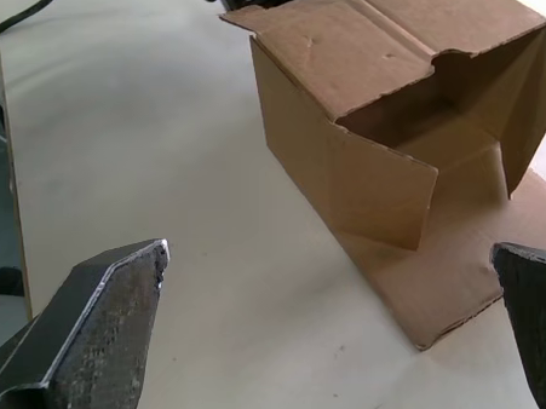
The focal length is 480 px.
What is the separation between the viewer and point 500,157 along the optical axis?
0.783ft

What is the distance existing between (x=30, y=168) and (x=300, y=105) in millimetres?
185

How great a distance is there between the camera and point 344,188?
0.20 m

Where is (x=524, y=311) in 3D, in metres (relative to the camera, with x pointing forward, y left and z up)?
(0.086, -0.048, -0.021)

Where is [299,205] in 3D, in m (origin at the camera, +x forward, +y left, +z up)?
(0.245, -0.014, -0.001)

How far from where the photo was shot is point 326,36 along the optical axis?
0.679 ft

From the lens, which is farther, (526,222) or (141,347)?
(526,222)

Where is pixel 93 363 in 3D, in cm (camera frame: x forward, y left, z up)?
(6.7, 2.5, -2.3)

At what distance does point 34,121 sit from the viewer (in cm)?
31.9

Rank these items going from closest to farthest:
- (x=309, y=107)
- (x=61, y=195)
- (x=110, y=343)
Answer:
(x=110, y=343)
(x=309, y=107)
(x=61, y=195)

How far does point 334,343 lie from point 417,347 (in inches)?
1.33

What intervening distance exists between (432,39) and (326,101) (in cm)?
5.5

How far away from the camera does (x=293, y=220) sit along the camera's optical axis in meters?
0.24

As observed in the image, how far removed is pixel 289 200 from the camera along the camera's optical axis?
24.9 cm

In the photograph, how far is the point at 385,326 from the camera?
19.4 centimetres

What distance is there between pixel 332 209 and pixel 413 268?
0.04m

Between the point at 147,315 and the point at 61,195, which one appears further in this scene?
the point at 61,195

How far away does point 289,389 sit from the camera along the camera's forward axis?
0.611 ft

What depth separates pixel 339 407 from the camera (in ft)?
0.58

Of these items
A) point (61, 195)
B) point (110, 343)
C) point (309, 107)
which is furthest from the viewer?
point (61, 195)

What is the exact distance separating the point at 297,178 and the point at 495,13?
11.8 centimetres

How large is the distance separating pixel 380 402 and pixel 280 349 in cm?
4.6

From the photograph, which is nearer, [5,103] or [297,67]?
[297,67]
